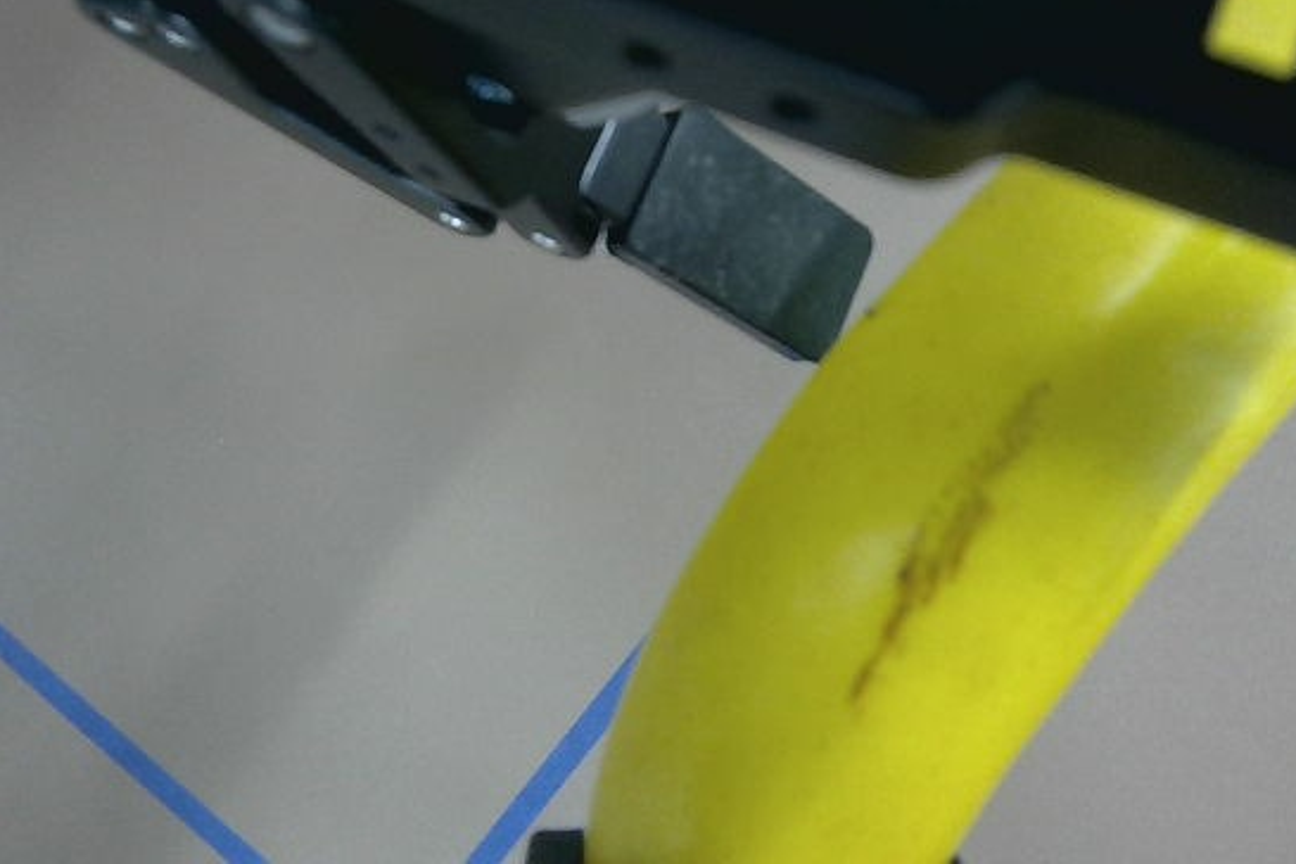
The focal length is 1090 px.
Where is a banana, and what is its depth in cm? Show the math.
Location: (986, 471)
Endpoints: (780, 429), (1082, 663)
Size in pixels = √((1082 − 780)² + (663 − 429)²) = 382 px
True size ≈ 3.6 cm
Depth = focal length × true size ÷ size in pixels = 1090 × 3.6 ÷ 382 = 10.3 cm
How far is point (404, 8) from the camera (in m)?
0.104
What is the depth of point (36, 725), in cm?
41.4
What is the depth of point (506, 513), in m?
0.393
